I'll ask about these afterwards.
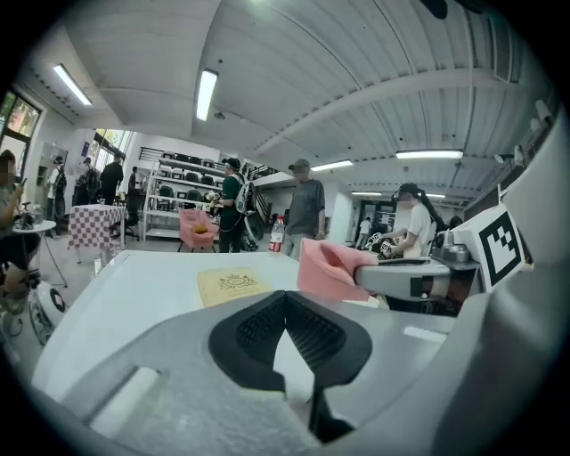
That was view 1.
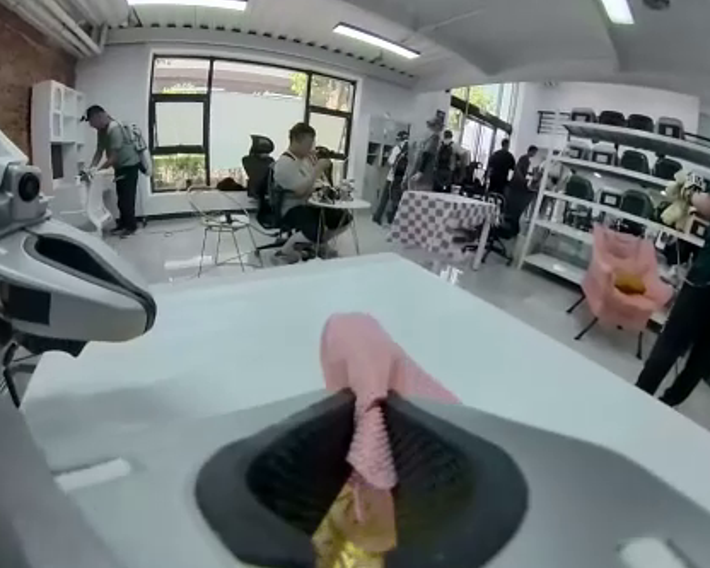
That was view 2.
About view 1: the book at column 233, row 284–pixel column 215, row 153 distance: 521cm
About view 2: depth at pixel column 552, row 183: 255cm
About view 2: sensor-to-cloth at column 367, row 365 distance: 12cm
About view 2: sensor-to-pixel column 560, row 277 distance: 276cm
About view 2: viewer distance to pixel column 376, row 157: 437cm
